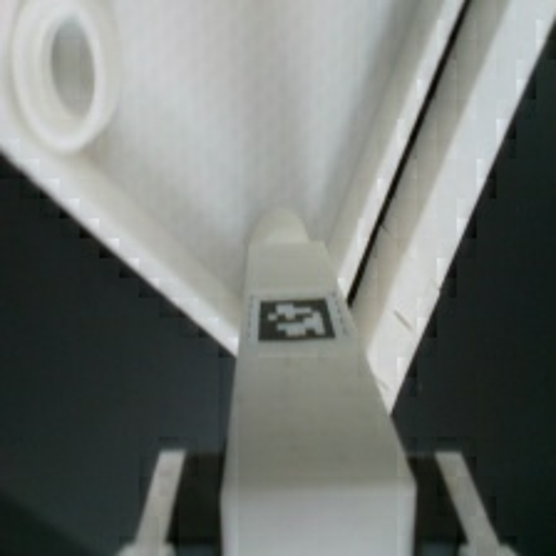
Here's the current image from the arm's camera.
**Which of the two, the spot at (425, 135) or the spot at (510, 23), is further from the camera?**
Of the spot at (425, 135) and the spot at (510, 23), the more remote from the camera is the spot at (425, 135).

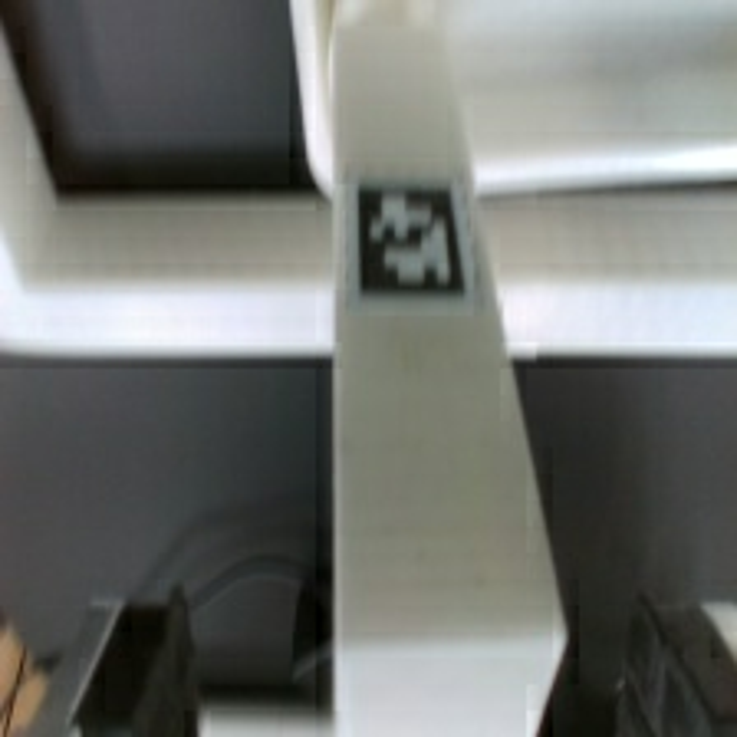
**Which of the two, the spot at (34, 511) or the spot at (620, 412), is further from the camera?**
Of the spot at (34, 511) and the spot at (620, 412), the more remote from the camera is the spot at (34, 511).

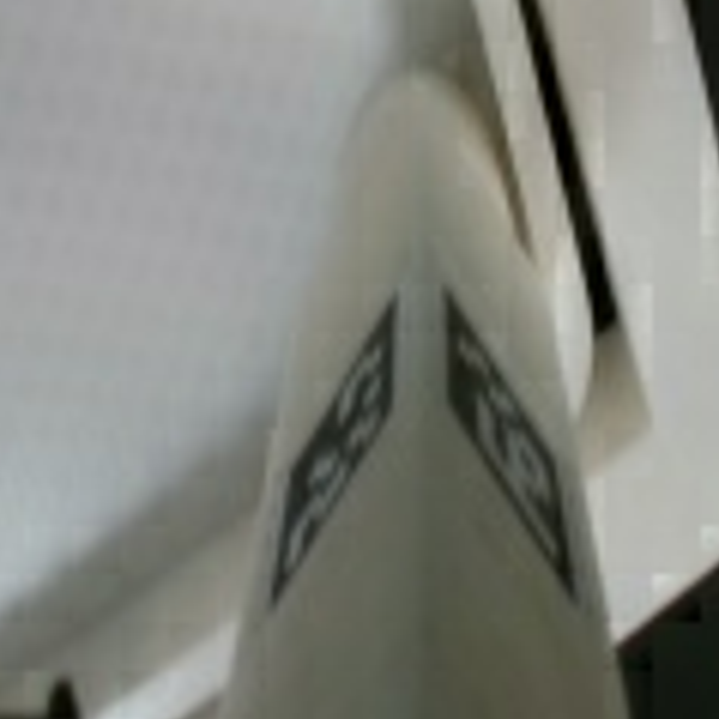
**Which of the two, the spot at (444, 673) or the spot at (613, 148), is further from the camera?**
Of the spot at (444, 673) and the spot at (613, 148), the more remote from the camera is the spot at (613, 148).

